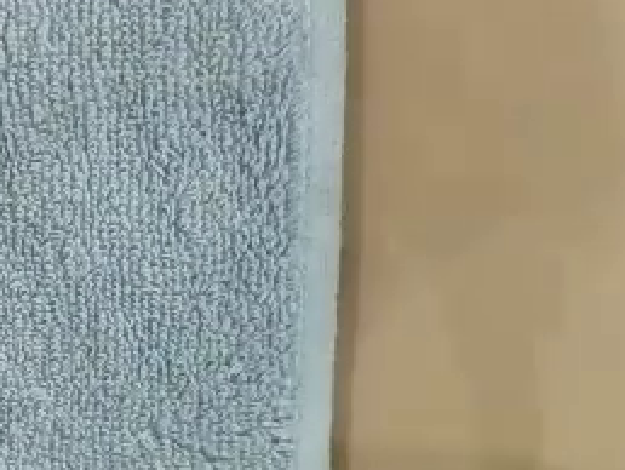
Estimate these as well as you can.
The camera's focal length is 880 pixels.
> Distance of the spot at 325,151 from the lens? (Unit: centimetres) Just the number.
14.3
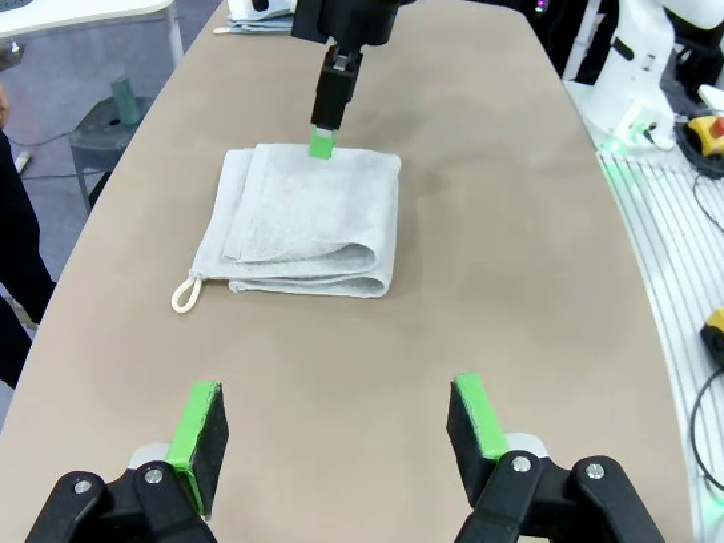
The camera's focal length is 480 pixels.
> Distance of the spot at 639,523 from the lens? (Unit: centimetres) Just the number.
7.7
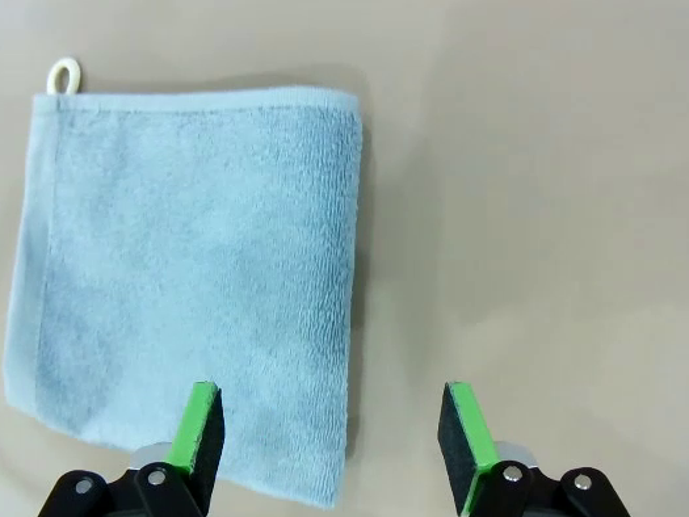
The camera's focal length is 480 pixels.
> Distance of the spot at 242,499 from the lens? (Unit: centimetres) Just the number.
23.1
